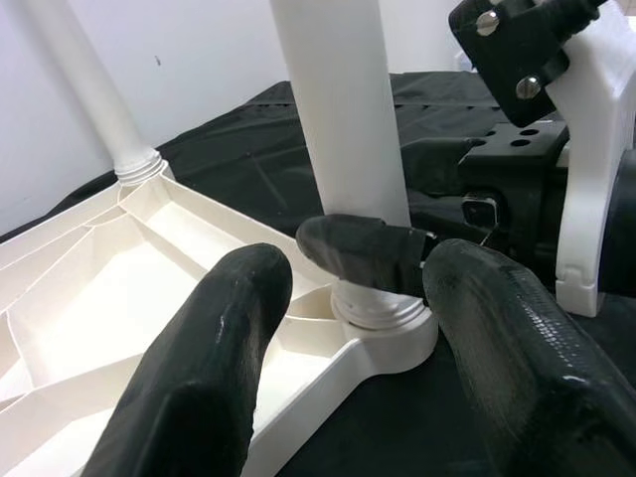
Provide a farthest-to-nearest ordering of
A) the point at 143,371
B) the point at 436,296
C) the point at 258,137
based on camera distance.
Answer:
the point at 258,137 > the point at 436,296 > the point at 143,371

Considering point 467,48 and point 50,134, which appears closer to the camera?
point 467,48

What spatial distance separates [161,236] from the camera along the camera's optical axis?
0.315 meters

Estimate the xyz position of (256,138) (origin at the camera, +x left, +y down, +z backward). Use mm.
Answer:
(77, -121, -494)

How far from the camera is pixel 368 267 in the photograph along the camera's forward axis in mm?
142

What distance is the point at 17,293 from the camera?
0.305m

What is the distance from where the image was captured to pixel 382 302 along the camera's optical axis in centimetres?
17.3

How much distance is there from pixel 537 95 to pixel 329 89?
0.062 meters

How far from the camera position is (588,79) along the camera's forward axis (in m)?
0.099

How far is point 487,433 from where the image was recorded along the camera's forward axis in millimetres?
70

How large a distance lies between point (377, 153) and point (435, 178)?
0.129 feet

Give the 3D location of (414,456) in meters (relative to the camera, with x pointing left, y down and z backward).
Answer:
(-0.038, 0.088, -0.163)

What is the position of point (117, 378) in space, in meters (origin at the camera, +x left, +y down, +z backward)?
(0.106, 0.073, -0.211)

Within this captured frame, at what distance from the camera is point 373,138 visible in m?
0.143

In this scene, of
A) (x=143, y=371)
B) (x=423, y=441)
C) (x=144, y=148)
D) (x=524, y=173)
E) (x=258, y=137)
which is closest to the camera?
(x=143, y=371)

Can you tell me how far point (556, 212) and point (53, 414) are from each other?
0.248 meters

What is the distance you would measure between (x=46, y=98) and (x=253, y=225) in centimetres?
35.7

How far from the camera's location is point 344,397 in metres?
0.187

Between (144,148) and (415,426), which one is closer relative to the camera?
(415,426)

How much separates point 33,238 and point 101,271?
70 millimetres

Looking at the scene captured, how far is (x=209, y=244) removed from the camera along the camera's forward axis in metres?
0.304

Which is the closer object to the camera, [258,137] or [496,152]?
[496,152]

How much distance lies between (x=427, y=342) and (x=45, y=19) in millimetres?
399
